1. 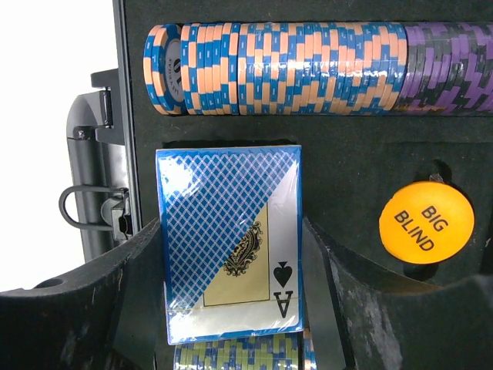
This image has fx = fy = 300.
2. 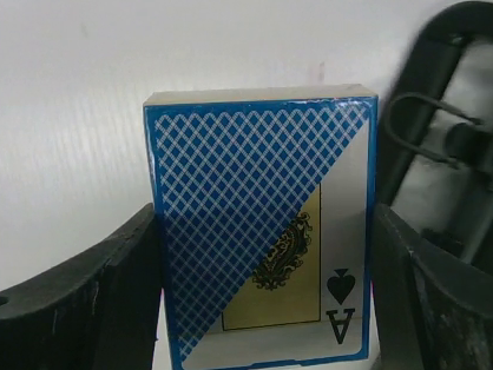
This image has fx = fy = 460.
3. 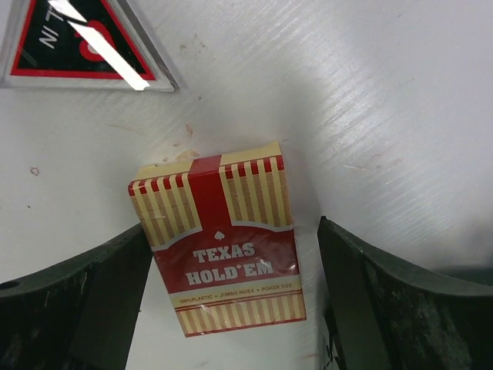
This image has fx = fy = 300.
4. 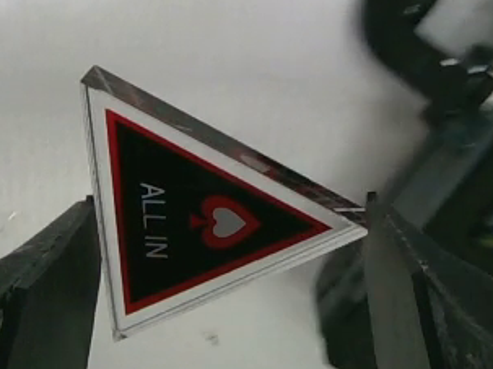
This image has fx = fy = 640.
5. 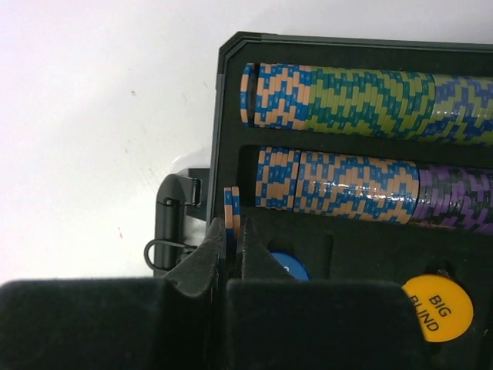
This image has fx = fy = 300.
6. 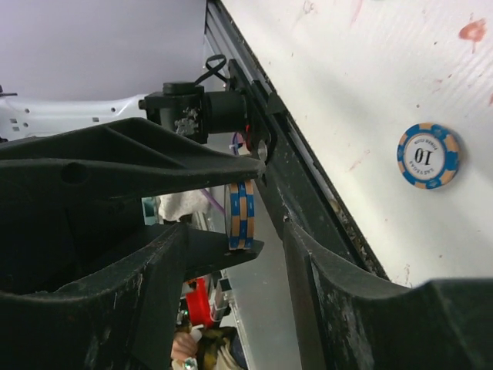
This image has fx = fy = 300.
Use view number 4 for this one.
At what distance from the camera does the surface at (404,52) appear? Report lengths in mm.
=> About 228 millimeters
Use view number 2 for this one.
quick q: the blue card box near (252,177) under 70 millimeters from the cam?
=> No
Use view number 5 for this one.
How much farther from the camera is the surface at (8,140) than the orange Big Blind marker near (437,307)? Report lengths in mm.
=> About 83 millimeters
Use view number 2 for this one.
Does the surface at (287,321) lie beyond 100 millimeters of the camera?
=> Yes
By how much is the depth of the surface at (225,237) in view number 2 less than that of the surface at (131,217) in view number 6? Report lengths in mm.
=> 43 millimeters
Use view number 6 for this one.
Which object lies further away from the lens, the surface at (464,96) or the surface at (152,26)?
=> The surface at (152,26)
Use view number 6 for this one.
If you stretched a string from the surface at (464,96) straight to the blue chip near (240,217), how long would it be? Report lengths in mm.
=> About 137 millimeters
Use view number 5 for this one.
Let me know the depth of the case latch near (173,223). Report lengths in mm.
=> About 244 millimeters
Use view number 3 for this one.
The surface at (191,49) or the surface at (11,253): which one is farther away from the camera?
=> The surface at (11,253)
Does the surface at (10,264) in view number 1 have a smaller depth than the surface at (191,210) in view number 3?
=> No
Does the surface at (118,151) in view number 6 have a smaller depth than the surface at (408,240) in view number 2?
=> No
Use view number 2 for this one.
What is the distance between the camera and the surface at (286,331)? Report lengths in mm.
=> About 150 millimeters
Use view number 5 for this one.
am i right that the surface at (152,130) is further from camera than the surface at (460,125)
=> Yes
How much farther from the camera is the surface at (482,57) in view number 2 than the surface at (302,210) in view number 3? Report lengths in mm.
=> 84 millimeters
